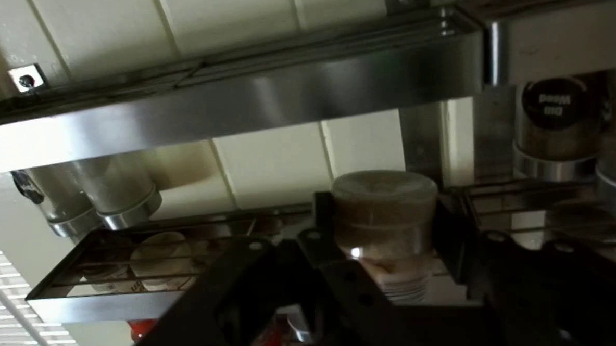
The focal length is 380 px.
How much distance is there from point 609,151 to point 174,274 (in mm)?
268

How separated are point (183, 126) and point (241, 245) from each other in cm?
9.6

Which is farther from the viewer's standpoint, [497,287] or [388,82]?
[388,82]

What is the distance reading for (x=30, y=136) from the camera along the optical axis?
0.203 metres

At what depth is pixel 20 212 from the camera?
1.039ft

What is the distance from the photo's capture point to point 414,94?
0.167m

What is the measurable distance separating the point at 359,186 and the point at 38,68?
0.243 meters

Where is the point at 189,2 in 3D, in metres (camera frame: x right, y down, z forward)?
(-0.071, -0.103, 0.231)

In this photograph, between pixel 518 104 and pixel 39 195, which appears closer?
pixel 518 104

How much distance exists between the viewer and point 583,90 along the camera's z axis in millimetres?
183

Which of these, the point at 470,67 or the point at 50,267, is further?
the point at 50,267

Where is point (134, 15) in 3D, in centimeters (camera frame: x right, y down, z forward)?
(-10.8, -9.8, 23.8)

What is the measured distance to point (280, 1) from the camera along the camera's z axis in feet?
0.738

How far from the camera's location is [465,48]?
0.504 ft

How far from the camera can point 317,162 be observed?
0.903ft

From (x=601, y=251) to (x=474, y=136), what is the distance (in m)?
0.097

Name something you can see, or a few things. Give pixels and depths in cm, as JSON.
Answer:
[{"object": "steel bottom shelf", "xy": [265, 103], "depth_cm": 17.9}, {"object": "black-labelled Dill Weed jar", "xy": [555, 149], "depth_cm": 20.8}]

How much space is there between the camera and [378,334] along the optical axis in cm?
7.4
